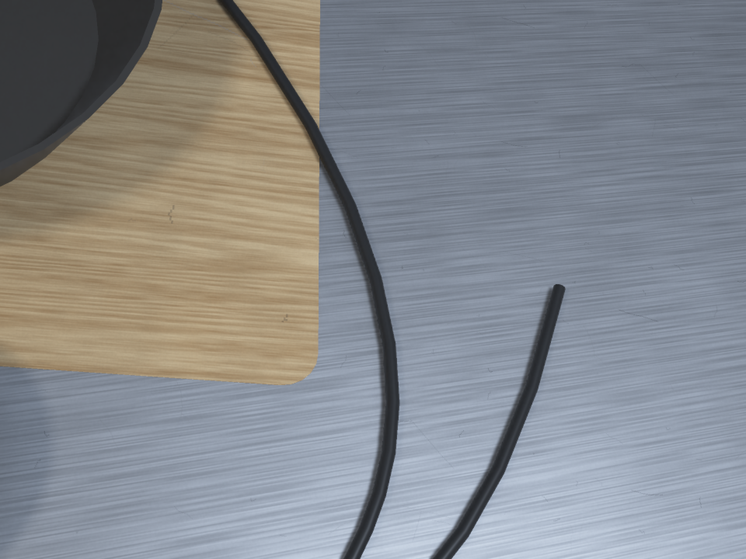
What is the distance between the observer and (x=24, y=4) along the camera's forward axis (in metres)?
0.45

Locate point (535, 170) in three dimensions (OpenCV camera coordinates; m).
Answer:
(0.073, -0.049, 0.463)

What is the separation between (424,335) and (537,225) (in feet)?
0.26

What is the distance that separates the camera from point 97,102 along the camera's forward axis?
1.233 ft

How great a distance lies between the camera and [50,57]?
434 mm

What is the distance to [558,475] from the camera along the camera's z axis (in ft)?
1.27

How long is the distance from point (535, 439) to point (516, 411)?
0.042ft

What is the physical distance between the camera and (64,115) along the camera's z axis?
16.53 inches

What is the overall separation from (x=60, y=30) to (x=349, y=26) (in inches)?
5.17

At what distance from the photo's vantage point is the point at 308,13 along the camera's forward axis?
484mm

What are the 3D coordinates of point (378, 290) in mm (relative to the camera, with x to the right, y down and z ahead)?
(2, 4, 406)

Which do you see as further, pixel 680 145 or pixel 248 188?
pixel 680 145

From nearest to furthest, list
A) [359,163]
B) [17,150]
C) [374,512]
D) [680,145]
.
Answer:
[374,512] → [17,150] → [359,163] → [680,145]

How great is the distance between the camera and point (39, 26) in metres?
0.44

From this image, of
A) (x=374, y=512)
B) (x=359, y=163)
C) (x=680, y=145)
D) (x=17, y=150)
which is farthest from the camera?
(x=680, y=145)

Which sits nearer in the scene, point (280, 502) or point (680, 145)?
point (280, 502)

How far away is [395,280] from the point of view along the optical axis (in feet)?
1.37

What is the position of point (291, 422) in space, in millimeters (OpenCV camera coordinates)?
(-30, 52, 376)

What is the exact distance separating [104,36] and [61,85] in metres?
0.03

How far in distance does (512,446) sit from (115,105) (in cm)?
21.6

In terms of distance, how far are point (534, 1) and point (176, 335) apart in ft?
0.86

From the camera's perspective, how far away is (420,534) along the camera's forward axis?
36.4cm
